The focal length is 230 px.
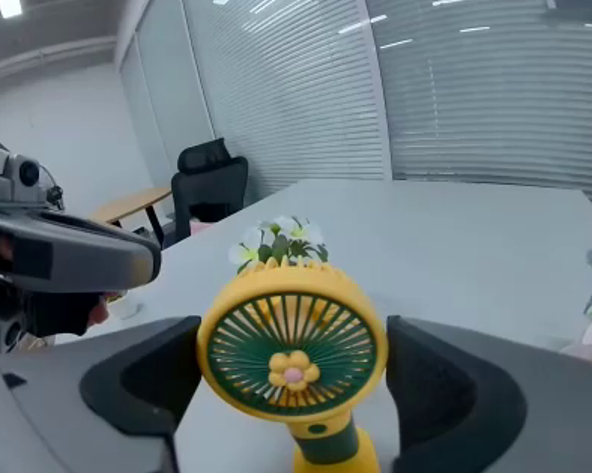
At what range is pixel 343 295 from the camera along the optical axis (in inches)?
2.94

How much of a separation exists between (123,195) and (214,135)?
7.649 ft

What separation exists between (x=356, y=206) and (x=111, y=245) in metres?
0.587

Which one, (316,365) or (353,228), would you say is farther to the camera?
(353,228)

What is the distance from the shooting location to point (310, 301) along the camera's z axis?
7.5 cm

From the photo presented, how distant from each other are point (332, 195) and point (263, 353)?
2.255 feet

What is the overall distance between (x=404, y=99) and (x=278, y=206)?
0.541m

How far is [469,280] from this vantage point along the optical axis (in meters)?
0.291

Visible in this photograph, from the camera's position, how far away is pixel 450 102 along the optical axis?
1.715 ft

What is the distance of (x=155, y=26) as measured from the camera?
119.9 centimetres

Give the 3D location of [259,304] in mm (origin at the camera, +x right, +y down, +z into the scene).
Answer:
(-12, 23, 76)

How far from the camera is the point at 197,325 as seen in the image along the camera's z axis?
82 millimetres

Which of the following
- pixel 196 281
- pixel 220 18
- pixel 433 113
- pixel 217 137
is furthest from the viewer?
pixel 217 137

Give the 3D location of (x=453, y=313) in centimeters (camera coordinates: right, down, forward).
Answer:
(20.0, 10.2, 25.7)

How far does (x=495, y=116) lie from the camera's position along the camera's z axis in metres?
0.460

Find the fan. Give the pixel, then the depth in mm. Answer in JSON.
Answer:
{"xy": [292, 368], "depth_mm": 77}

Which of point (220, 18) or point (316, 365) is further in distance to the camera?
point (220, 18)

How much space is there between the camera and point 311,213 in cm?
63.5
